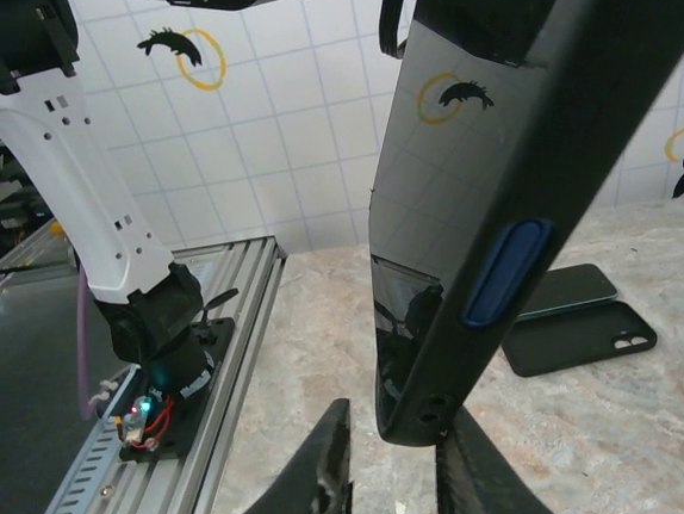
(1) Report the longest visible dimension of the black phone case at x=546, y=345. Measure in millimetres. Roughly is fine. Just the number.
Solution: 150
